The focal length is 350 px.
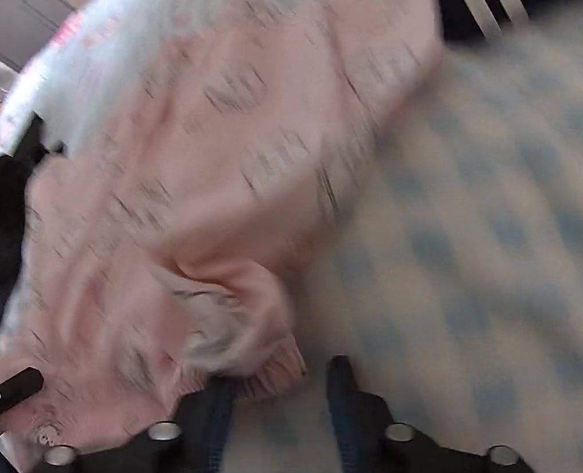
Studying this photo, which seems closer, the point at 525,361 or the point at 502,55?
the point at 525,361

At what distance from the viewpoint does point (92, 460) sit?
0.062 metres

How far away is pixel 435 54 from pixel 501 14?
6.6 cm

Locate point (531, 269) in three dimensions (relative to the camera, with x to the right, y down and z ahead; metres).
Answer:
(0.079, 0.008, 0.096)

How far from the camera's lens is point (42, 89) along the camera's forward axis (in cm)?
81.1

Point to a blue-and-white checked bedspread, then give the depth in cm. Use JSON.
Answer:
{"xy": [538, 200], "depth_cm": 10.2}

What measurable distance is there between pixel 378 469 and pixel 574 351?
0.075 metres

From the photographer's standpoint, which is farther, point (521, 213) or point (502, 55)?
point (502, 55)

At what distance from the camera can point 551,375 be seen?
8.3 cm

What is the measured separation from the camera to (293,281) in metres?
0.151

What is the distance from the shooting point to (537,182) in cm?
10.4

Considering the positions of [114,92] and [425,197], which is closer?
[425,197]

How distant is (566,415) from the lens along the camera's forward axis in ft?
0.254

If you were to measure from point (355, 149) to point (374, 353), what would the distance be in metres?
0.083

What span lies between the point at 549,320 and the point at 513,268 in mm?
21

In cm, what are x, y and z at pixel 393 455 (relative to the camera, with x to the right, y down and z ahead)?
(2.4, 4.9, 6.7)

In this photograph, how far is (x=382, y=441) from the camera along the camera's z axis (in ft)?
0.234

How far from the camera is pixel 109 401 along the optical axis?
158mm
